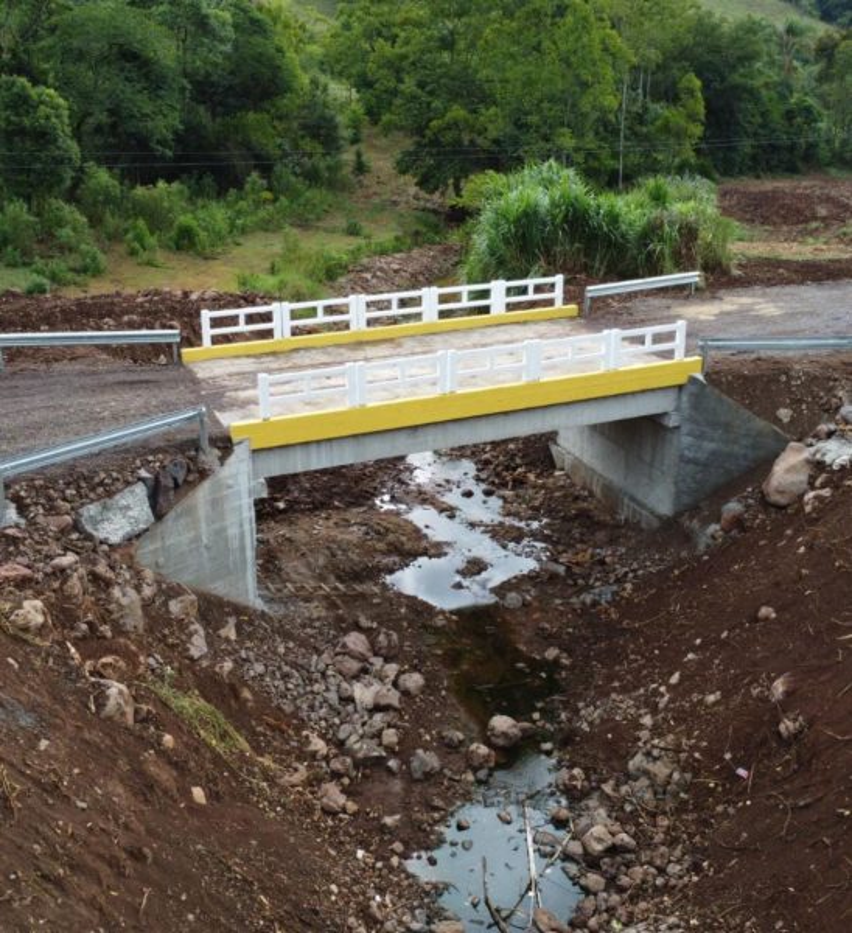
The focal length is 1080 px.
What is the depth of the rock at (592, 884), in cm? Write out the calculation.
Edge pixels: (578, 883), (605, 883)
Physical size ≈ 29.2 cm
Apparent size = 605 - 578 = 27 px
Distance from the camera = focal length * physical size / apparent size = 1080 * 29.2 / 27 = 1168.0 cm
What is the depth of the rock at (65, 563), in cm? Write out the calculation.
Edge pixels: (48, 569), (78, 558)
Physical size ≈ 37.5 cm
Apparent size = sqrt((78 - 48)^2 + (569 - 558)^2) = 32 px
Distance from the camera = focal length * physical size / apparent size = 1080 * 37.5 / 32 = 1265.6 cm
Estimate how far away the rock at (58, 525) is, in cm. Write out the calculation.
Edge pixels: (46, 524), (73, 524)
Physical size ≈ 33.0 cm
Apparent size = 73 - 46 = 27 px
Distance from the camera = focal length * physical size / apparent size = 1080 * 33.0 / 27 = 1320.0 cm
